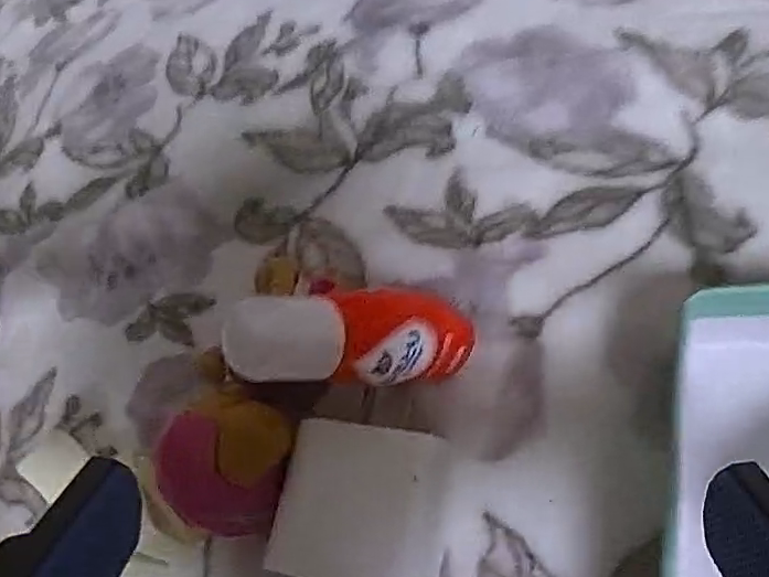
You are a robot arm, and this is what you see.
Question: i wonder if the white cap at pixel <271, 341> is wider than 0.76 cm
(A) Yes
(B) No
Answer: (A) Yes

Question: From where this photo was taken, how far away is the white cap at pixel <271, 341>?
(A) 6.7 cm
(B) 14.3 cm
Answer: (B) 14.3 cm

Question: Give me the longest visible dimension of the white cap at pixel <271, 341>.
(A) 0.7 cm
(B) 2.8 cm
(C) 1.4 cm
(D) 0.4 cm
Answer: (B) 2.8 cm

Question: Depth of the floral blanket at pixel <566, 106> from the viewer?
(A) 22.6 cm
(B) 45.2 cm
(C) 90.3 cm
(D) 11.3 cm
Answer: (A) 22.6 cm

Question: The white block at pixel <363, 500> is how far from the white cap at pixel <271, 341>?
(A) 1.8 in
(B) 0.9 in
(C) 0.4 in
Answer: (A) 1.8 in

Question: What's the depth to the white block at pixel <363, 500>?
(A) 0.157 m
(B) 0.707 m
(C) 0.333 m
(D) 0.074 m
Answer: (A) 0.157 m

